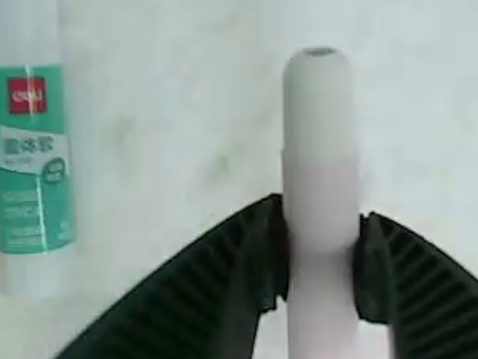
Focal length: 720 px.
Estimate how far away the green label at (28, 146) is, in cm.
19.4
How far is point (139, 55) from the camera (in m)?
0.203
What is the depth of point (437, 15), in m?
0.216
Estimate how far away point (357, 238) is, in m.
0.139
